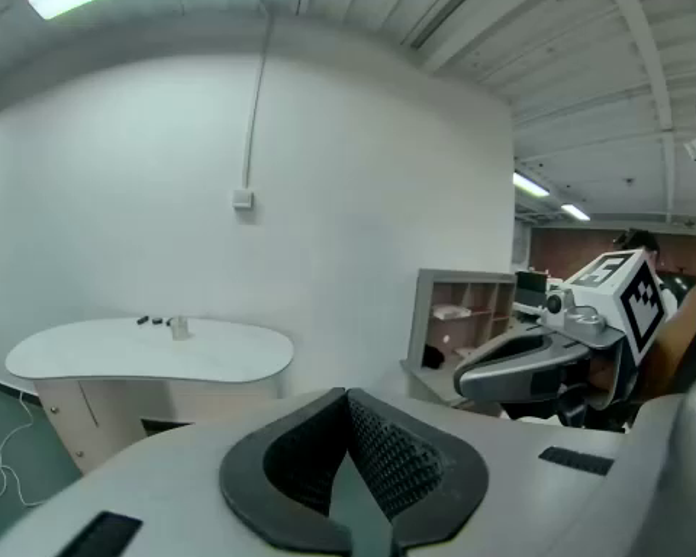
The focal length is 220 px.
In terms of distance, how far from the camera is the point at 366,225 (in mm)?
1148

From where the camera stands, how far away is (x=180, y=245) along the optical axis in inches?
34.51

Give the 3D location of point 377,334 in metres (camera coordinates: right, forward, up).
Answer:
(0.179, 1.281, -0.334)

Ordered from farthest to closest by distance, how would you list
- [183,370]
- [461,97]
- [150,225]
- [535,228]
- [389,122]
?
1. [535,228]
2. [461,97]
3. [389,122]
4. [150,225]
5. [183,370]

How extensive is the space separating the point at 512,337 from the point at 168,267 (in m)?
1.24

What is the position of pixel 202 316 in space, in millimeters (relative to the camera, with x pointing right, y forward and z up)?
(-728, 958, -192)

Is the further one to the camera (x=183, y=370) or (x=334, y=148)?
(x=334, y=148)

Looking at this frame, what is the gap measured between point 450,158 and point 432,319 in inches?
40.63

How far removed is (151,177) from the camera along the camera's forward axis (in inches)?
30.43

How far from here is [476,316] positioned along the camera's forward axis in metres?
1.43

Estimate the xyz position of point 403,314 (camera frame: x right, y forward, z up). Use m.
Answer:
(0.344, 1.317, -0.218)

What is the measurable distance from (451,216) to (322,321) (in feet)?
3.38

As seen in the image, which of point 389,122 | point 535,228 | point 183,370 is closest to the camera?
point 183,370

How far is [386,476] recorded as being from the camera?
2.77 inches

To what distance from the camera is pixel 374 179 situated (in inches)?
44.04

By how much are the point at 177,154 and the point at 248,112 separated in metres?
0.40

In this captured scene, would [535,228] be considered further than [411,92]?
Yes

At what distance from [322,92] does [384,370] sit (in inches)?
65.85

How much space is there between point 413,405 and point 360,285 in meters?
1.11

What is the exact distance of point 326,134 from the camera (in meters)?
1.00

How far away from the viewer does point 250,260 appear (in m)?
0.99

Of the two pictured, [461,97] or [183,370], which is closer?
[183,370]

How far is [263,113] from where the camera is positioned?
34.87 inches
